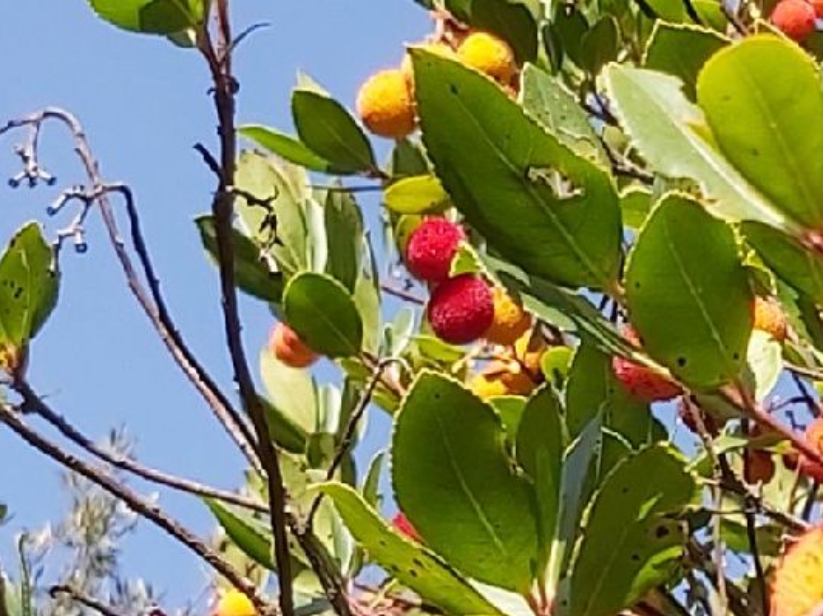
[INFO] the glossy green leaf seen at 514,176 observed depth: 535 millimeters
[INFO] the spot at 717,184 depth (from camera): 524 millimeters
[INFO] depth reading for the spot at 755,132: 505 millimeters
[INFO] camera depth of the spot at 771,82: 497 millimeters
